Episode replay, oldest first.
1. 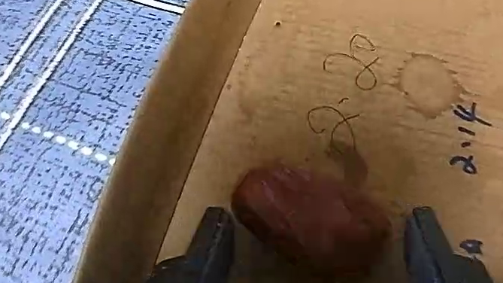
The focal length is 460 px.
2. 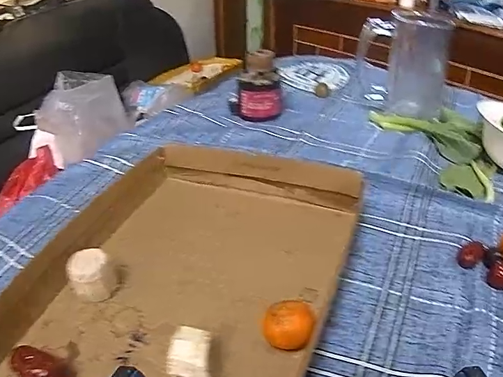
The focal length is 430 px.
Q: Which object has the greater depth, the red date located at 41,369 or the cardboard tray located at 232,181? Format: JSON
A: {"answer": "cardboard tray"}
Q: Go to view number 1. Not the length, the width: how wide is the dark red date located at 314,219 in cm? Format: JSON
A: {"answer_cm": 2.6}
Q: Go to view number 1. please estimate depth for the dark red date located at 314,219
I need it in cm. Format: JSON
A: {"answer_cm": 11.2}
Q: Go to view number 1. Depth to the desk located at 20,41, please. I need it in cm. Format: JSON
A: {"answer_cm": 16.3}
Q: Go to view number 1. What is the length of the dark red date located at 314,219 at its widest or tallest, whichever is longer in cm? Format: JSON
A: {"answer_cm": 4.3}
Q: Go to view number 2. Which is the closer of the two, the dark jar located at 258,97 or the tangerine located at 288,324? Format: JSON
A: {"answer": "tangerine"}
